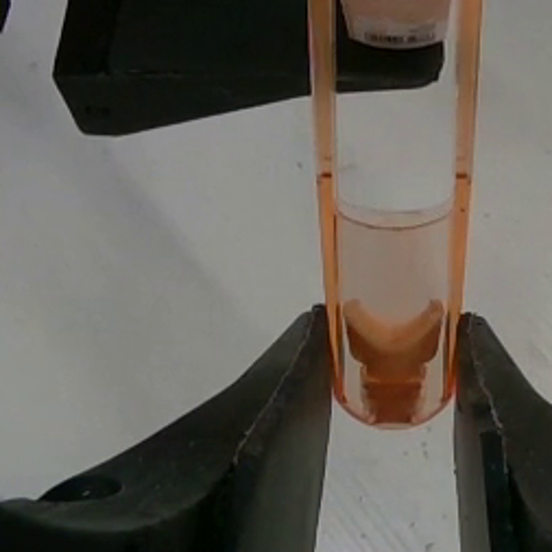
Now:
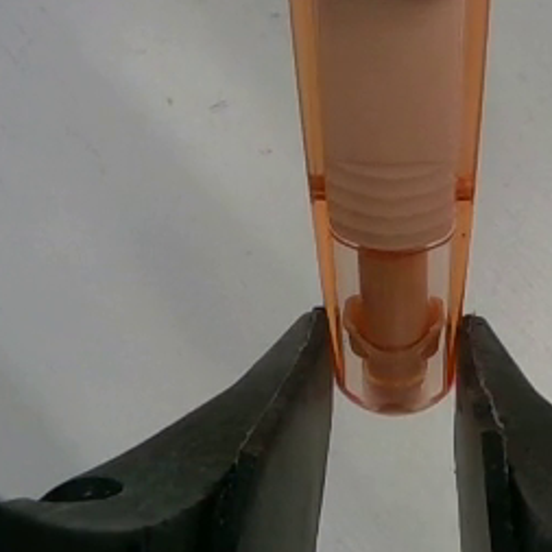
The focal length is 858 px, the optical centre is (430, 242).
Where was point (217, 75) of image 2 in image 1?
hidden
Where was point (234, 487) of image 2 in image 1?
on the gripper
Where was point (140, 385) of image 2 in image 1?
hidden
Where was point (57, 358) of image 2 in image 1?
hidden
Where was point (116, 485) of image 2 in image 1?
on the gripper
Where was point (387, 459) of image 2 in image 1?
hidden
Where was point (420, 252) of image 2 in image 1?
moved
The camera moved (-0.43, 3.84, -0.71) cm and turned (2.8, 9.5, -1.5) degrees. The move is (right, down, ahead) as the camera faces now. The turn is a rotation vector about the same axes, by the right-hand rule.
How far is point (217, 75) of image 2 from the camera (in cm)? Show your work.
Same point in image 1: hidden, so can't triangulate
Depth ≈ 33.9 cm
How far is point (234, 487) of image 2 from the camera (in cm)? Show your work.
Same point in image 1: it moves with the camera, so can't triangulate
Depth ≈ 7.6 cm
